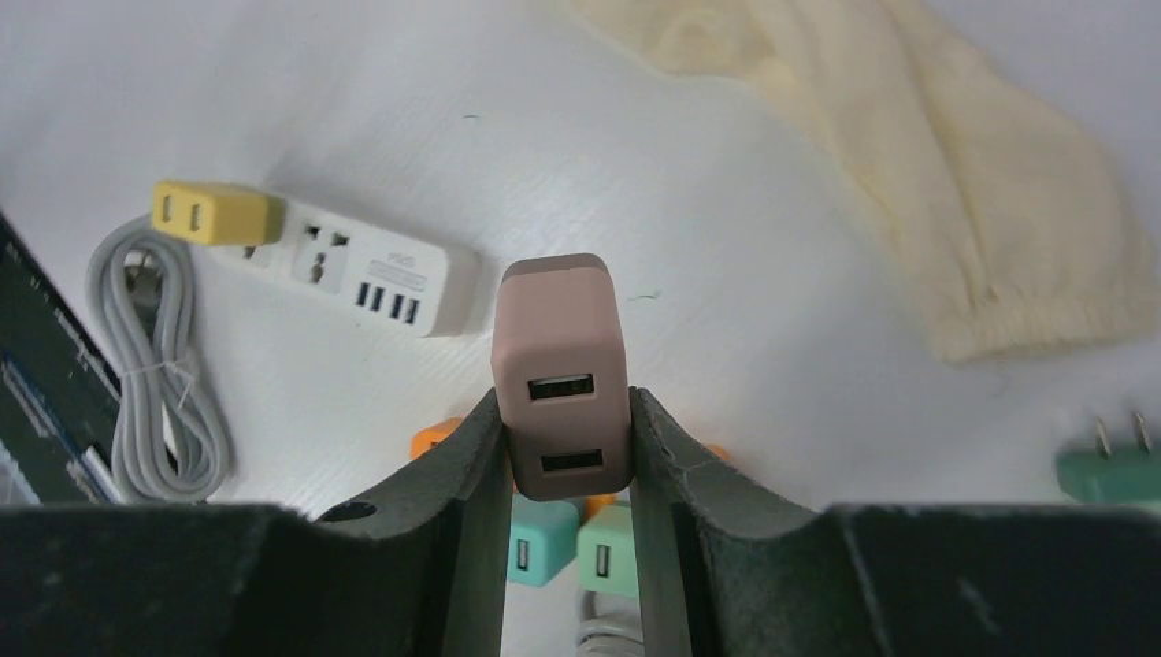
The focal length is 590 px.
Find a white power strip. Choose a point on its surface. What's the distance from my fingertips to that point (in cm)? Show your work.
Where the fingertips would meet: at (571, 397), depth ≈ 15.0 cm
White power strip: at (397, 279), depth ≈ 30.2 cm
Ahead = object depth - fingertip depth = 30.2 - 15.0 = 15.2 cm
Right of the fingertips ≈ -9.0 cm
Down from the fingertips ≈ -4.3 cm
Straight-line distance = √(ahead² + right² + down²) = √(15.2² + (-9.0)² + (-4.3)²) = 18.2 cm
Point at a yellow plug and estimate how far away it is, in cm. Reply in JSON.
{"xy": [207, 212], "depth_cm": 28.0}
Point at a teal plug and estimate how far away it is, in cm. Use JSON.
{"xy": [545, 520], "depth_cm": 24.3}
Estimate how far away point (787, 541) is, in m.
0.042
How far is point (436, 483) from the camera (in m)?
0.085
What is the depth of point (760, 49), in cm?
25.2
